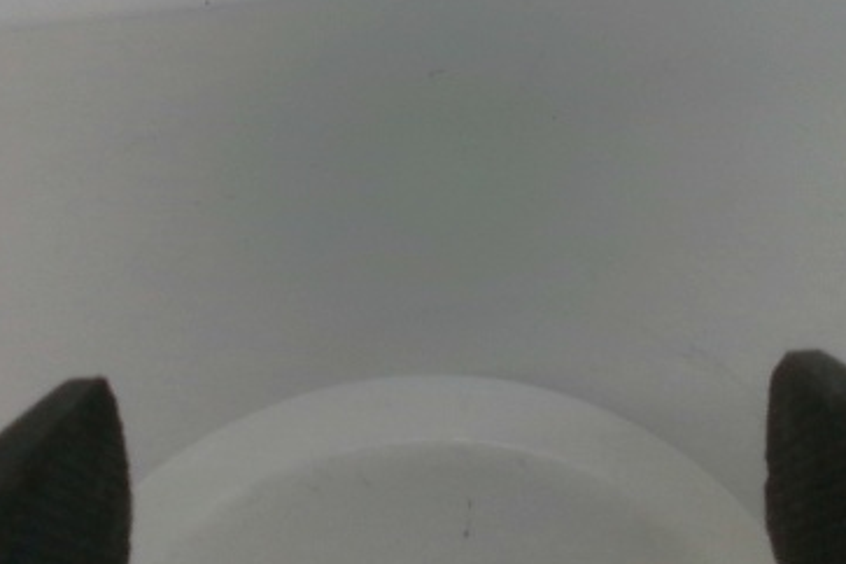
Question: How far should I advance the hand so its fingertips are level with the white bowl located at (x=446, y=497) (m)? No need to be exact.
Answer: 0.15 m more.

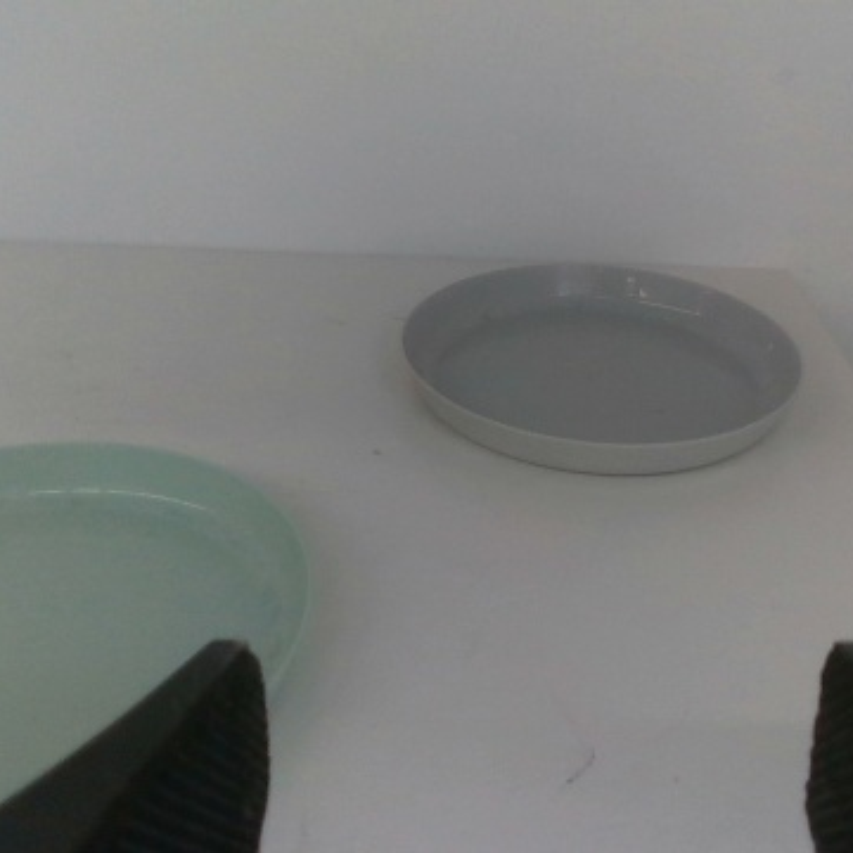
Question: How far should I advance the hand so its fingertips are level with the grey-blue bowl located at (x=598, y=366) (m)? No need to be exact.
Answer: 0.40 m more.

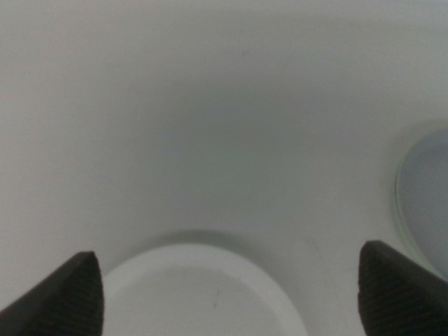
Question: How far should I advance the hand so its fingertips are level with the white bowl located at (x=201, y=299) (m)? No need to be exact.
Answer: 0.19 m more.

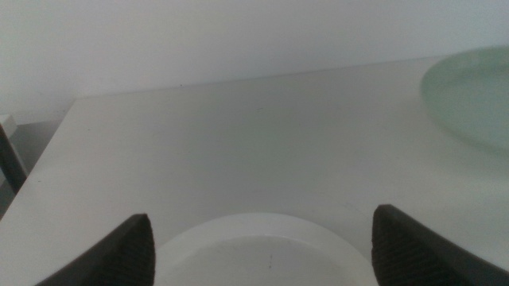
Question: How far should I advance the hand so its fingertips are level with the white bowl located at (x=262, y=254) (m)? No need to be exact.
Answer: 0.15 m more.

